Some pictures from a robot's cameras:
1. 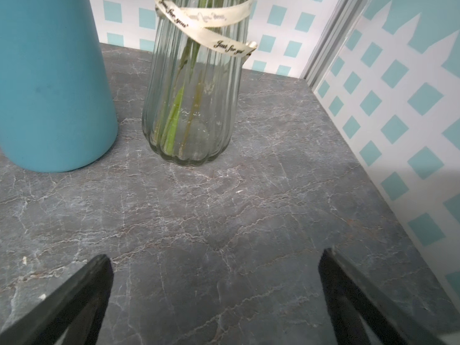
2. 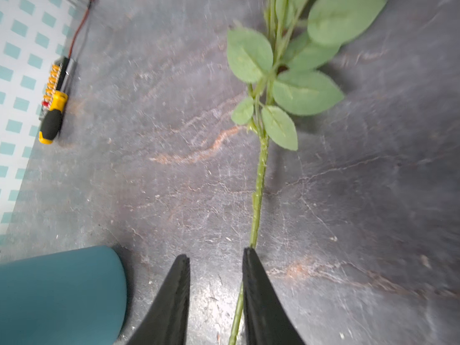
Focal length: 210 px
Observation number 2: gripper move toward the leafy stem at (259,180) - 1.3 in right; 0.1 in up; 2.5 in forward
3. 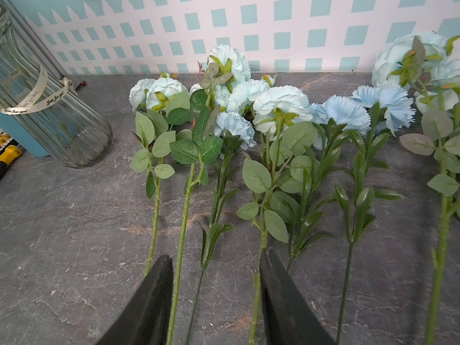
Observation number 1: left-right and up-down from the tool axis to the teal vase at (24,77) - 5.1 in left; 2.6 in up
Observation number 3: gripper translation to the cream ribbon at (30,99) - 9.7 in left; 0.8 in up; 8.5 in forward
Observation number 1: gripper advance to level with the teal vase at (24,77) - 3.3 in
